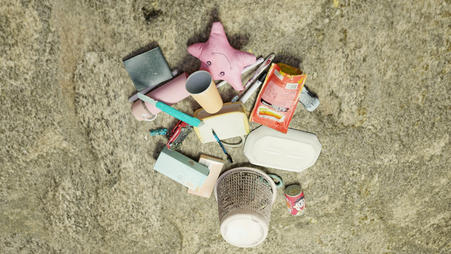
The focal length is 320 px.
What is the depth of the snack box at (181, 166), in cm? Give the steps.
Opposite edges: (158, 157), (204, 181)
Real size parallel to the image plane ≈ 17.3 cm
Size in pixels = √((204 − 158)² + (181 − 157)²) = 52 px
Depth = focal length × real size ÷ size in pixels = 320 × 17.3 ÷ 52 = 106.5 cm
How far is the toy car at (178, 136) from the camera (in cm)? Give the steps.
Opposite edges: (187, 123), (168, 149)
Real size parallel to the image plane ≈ 10.0 cm
Size in pixels = √((187 − 168)² + (149 − 123)²) = 32 px
Depth = focal length × real size ÷ size in pixels = 320 × 10.0 ÷ 32 = 100.0 cm
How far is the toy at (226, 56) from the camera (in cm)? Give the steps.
Opposite edges: (193, 43), (241, 90)
Real size parallel to the image plane ≈ 18.7 cm
Size in pixels = √((241 − 193)² + (90 − 43)²) = 67 px
Depth = focal length × real size ÷ size in pixels = 320 × 18.7 ÷ 67 = 89.3 cm
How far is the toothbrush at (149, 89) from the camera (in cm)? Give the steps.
Opposite edges: (128, 101), (177, 70)
Real size parallel to the image plane ≈ 17.2 cm
Size in pixels = √((177 − 128)² + (101 − 70)²) = 58 px
Depth = focal length × real size ÷ size in pixels = 320 × 17.2 ÷ 58 = 94.9 cm
